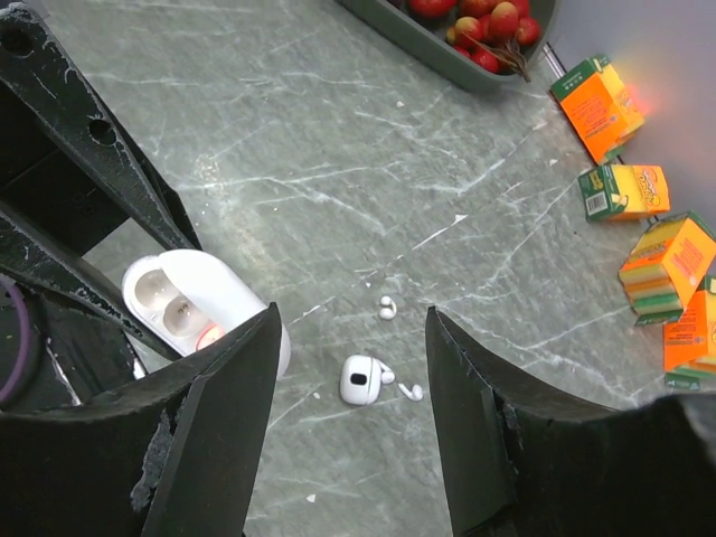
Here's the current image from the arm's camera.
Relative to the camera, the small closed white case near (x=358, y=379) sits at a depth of 48.8 cm.
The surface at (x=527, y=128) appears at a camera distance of 66.5 cm.
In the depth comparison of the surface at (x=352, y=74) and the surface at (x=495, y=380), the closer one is the surface at (x=495, y=380).
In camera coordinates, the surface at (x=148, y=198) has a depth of 16.4 cm.
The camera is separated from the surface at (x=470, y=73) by 59.2 cm.
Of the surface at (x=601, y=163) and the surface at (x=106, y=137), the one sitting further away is the surface at (x=601, y=163).
